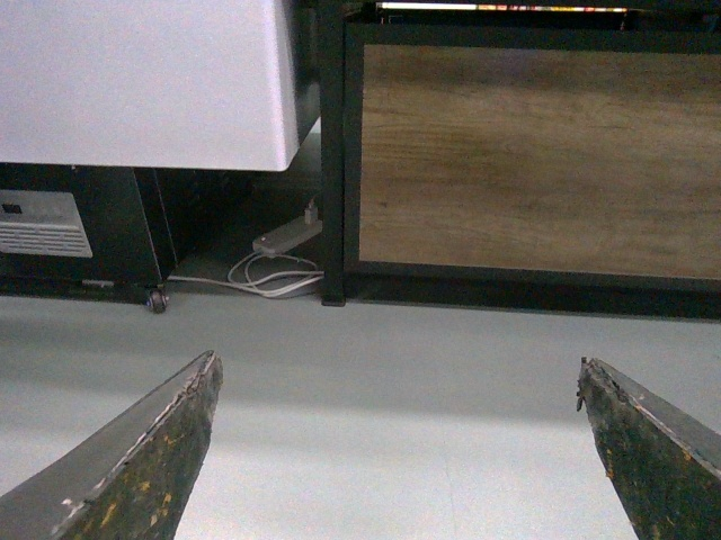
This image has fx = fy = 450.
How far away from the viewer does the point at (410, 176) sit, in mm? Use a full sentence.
The z-distance from the camera to the point at (410, 176) is 852 millimeters.
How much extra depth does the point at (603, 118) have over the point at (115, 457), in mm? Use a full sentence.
Along the optical axis, the point at (603, 118) is offset behind the point at (115, 457) by 702 millimeters.
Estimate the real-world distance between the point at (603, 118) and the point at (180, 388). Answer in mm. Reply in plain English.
Straight-line distance, the point at (603, 118) to the point at (180, 388): 872 millimeters.
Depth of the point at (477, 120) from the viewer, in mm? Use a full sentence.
The point at (477, 120) appears at a camera distance of 787 millimeters.
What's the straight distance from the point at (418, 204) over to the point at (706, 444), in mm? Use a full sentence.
The actual distance between the point at (418, 204) and the point at (706, 444) is close to 830 millimeters.
